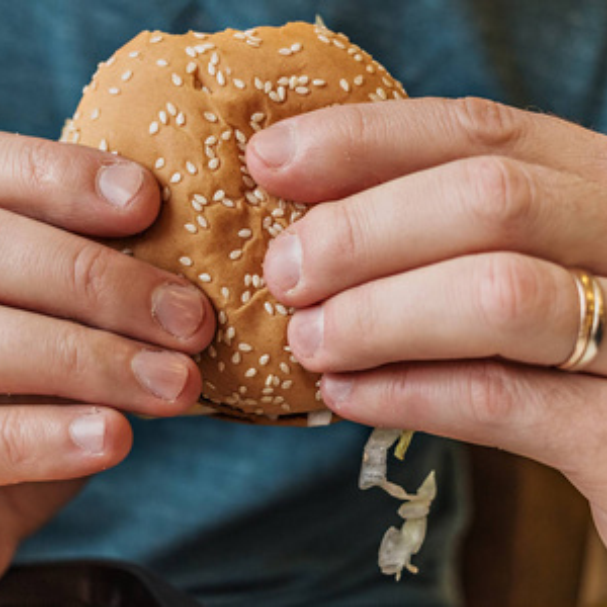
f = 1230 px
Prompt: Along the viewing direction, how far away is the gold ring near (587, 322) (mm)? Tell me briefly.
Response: The gold ring near (587, 322) sits 275 mm from the camera.

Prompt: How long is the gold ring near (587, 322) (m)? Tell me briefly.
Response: The overall length of the gold ring near (587, 322) works out to 0.02 m.

